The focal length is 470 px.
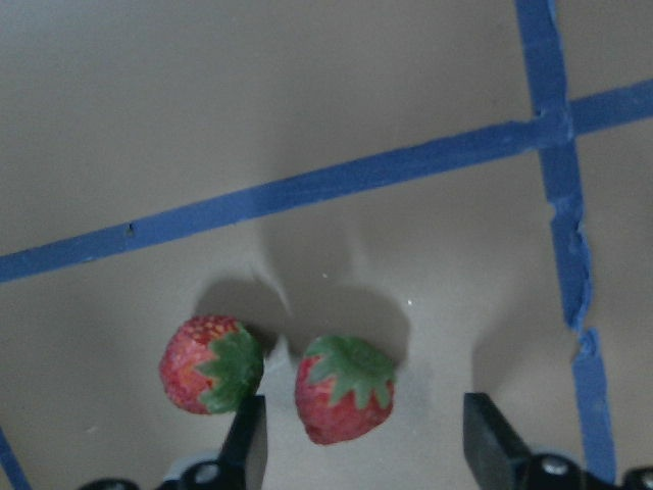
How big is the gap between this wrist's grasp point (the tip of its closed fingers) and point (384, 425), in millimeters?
14

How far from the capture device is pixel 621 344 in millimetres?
148

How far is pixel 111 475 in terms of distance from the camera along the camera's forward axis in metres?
0.20

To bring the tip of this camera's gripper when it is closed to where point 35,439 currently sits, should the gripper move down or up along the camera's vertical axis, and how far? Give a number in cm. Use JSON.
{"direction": "down", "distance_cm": 2.5}

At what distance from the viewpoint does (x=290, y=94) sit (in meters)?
0.14

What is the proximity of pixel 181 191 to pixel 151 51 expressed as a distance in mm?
43

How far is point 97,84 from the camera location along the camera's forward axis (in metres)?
0.15

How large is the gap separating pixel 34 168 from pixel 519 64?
0.522 feet

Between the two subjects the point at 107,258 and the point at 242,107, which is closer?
the point at 242,107

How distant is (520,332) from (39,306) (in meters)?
0.17

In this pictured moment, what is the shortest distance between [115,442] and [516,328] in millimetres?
163

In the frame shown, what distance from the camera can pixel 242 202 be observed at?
0.505 feet

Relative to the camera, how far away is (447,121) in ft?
0.45

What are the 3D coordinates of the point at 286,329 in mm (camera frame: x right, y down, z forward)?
(-15, 29, 165)

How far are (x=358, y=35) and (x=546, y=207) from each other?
7.4 cm

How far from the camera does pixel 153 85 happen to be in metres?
0.15

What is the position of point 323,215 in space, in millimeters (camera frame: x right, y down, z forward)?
(-1, -10, 151)

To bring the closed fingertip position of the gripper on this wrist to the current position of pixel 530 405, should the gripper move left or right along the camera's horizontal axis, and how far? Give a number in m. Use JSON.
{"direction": "right", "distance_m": 0.056}

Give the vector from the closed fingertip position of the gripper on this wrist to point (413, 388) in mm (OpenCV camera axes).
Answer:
(17, -9, 3)

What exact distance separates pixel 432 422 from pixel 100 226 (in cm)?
13.5

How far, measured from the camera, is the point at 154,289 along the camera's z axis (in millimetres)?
169

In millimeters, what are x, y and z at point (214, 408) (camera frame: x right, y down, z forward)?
(-35, 51, 147)

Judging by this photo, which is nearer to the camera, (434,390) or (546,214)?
(546,214)

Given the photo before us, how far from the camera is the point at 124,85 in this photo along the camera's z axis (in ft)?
0.49

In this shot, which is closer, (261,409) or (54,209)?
(261,409)
